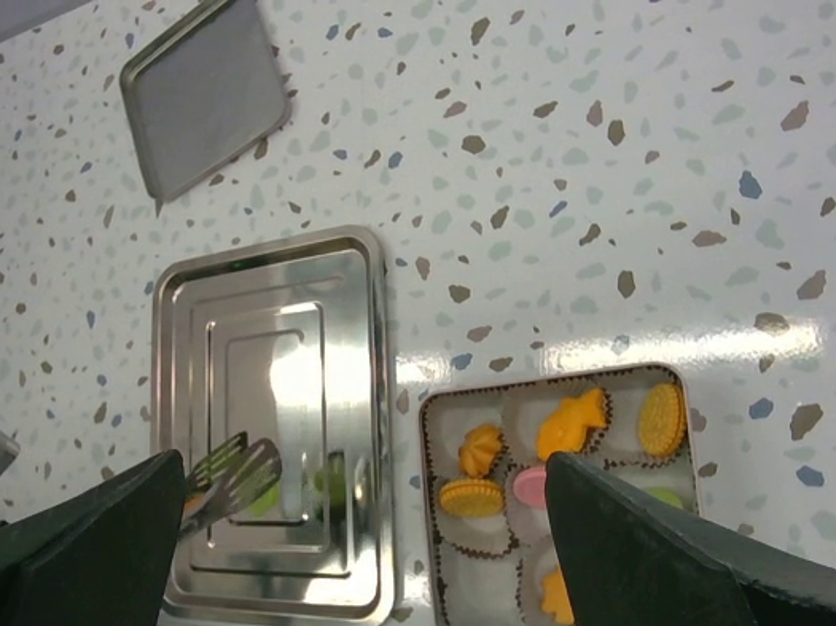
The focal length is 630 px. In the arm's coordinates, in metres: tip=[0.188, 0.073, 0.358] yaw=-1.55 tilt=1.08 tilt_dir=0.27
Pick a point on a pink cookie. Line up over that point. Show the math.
Pink cookie: pixel (527, 485)
Going straight down, the gripper lands at: (573, 479)
Gap right in the image ≈ -0.026 m
Gap up in the image ≈ -0.004 m
Image right, in the arm's axes = (cos(yaw), sin(yaw)) = (cos(-1.55), sin(-1.55)) = (0.021, -1.000)
Image up, in the arm's axes = (-sin(yaw), cos(yaw)) = (1.000, 0.021)
Move = gap right × image right + gap up × image up = -0.026 × (0.021, -1.000) + (-0.004) × (1.000, 0.021) = (-0.005, 0.026) m
New position = tip + move = (0.188, 0.073) + (-0.005, 0.026) = (0.183, 0.099) m
Length of the move = √((-0.005)² + 0.026²) = 0.026 m
Lined up before moving (within 0.02 m)? 0.026 ≥ 0.02, so no
